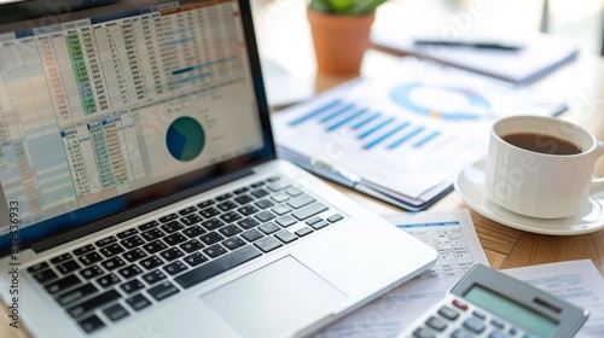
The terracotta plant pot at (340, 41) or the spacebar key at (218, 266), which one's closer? spacebar key
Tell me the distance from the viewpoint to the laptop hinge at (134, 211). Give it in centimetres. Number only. 95.4
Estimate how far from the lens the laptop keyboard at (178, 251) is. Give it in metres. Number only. 0.902
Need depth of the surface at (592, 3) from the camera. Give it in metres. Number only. 1.677
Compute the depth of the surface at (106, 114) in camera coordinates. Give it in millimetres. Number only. 940
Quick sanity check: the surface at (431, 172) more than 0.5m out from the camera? Yep.
